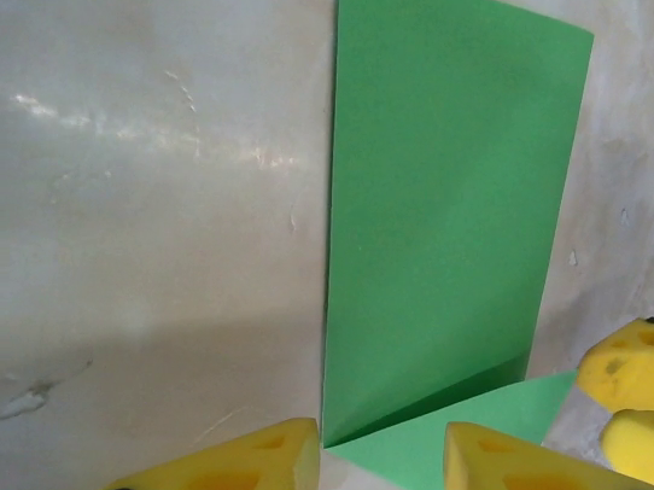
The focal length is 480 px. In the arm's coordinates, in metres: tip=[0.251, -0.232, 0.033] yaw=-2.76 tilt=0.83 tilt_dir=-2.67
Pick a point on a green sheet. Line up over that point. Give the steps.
Green sheet: at (460, 86)
Where the gripper would land: (319, 402)
Error right in the image ≈ 0.043 m
Error up in the image ≈ 0.065 m
Image right, in the arm's axes = (cos(yaw), sin(yaw)) = (cos(-2.76), sin(-2.76)) = (-0.928, -0.372)
Image up, in the arm's axes = (-sin(yaw), cos(yaw)) = (0.372, -0.928)
Move = error right × image right + error up × image up = 0.043 × (-0.928, -0.372) + 0.065 × (0.372, -0.928) = (-0.016, -0.076) m
Goal = tip + move = (0.251, -0.232) + (-0.016, -0.076) = (0.235, -0.308) m
Length of the move = √((-0.016)² + (-0.076)²) = 0.078 m
Already lined up (within 0.02 m)? 0.078 ≥ 0.02, so no
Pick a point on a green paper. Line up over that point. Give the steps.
Green paper: at (403, 453)
Where the gripper would land: (319, 402)
Error right in the image ≈ 0.028 m
Error up in the image ≈ -0.033 m
Image right, in the arm's axes = (cos(yaw), sin(yaw)) = (cos(-2.76), sin(-2.76)) = (-0.928, -0.372)
Image up, in the arm's axes = (-sin(yaw), cos(yaw)) = (0.372, -0.928)
Move = error right × image right + error up × image up = 0.028 × (-0.928, -0.372) + (-0.033) × (0.372, -0.928) = (-0.038, 0.020) m
Goal = tip + move = (0.251, -0.232) + (-0.038, 0.020) = (0.213, -0.212) m
Length of the move = √((-0.038)² + 0.020²) = 0.043 m
Already lined up (within 0.02 m)? 0.043 ≥ 0.02, so no
